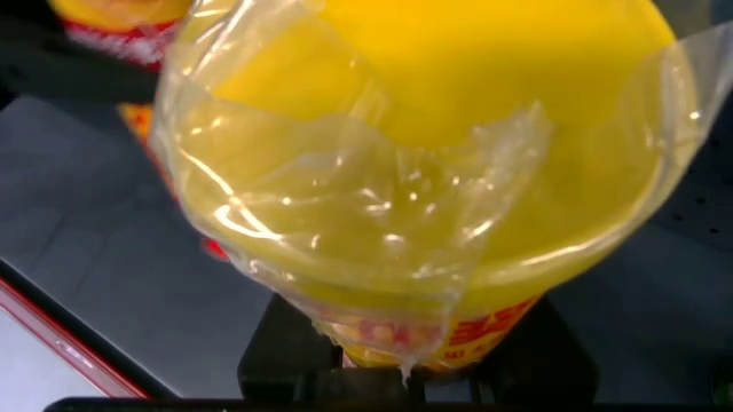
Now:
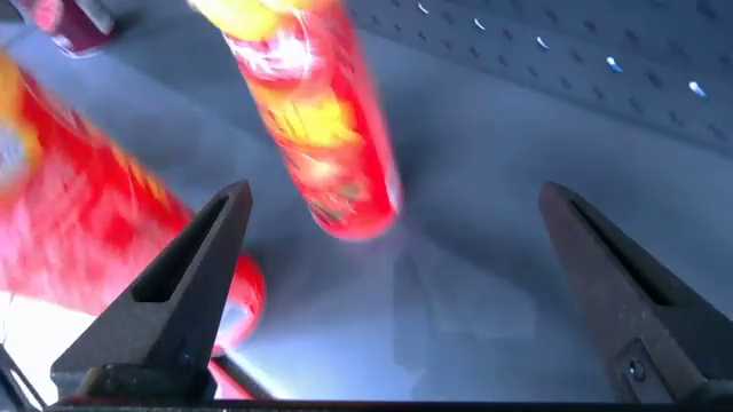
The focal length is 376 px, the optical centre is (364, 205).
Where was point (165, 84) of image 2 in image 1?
[100, 129]
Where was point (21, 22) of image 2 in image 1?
out of view
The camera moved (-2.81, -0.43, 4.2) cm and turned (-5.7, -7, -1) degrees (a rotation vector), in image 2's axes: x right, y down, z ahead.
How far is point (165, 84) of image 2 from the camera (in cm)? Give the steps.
In image 1: (100, 129)
Lens distortion: small
Without the rotation = (100, 129) rotated by (5.7, 7, 1) degrees = (160, 92)
Parallax in y = 92 - 84 = 8 px, too small to triangulate
Depth ≈ 34.8 cm
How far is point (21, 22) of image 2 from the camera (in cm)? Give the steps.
In image 1: out of view, so can't triangulate
Depth ≈ 44.1 cm
